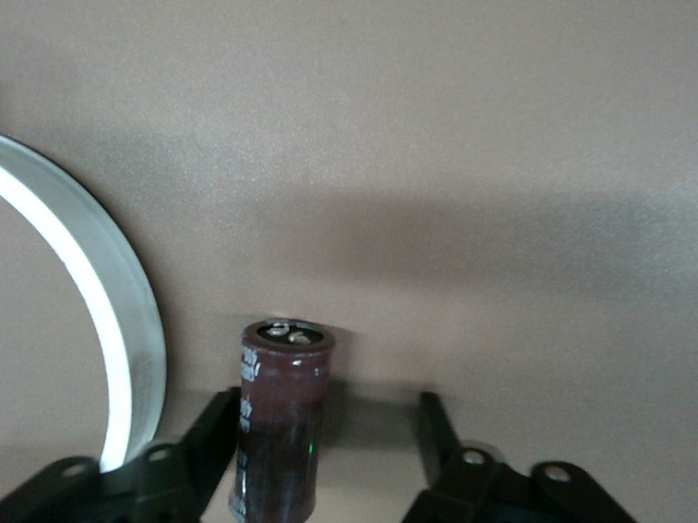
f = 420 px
**Is it the dark brown electrolytic capacitor seen at column 281, row 426 or pixel column 539, row 487 that's farther from the camera?**
The dark brown electrolytic capacitor seen at column 281, row 426

**How far off is the dark brown electrolytic capacitor seen at column 281, row 426 from pixel column 212, row 148? A rough figure will do.**
Approx. 9cm

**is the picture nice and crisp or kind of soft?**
it's a bit soft and grainy, with dim, uneven lighting.

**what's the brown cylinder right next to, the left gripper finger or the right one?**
the left gripper finger

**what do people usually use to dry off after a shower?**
a towel

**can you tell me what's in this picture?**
a dark brown capacitor stands between two black gripper fingers, with part of a pale curved ring on the left and a plain greyish-beige surface behind.

**dist pixel column 333, row 172 to pixel column 658, row 63? A rough figure will do.**
Approx. 10cm

